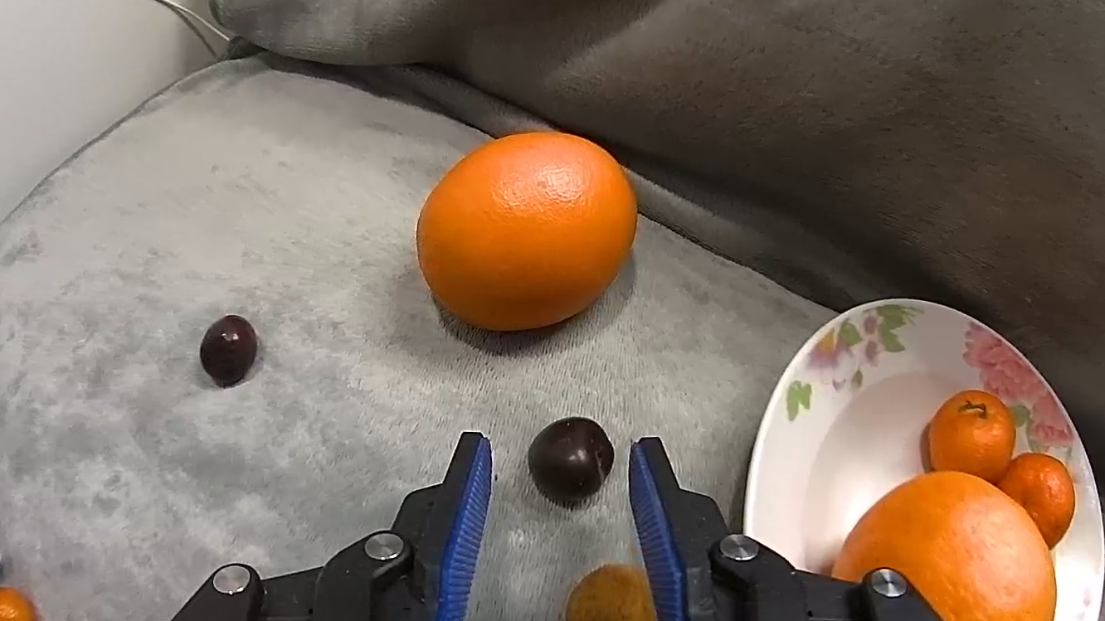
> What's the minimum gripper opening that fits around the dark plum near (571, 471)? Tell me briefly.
Approximately 2.5 centimeters.
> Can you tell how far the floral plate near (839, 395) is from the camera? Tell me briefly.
Roughly 14.8 centimeters from the viewpoint.
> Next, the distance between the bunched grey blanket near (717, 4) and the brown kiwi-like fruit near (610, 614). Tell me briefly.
roughly 19.0 centimeters
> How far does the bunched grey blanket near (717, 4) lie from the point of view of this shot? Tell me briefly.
Around 14.7 centimeters.
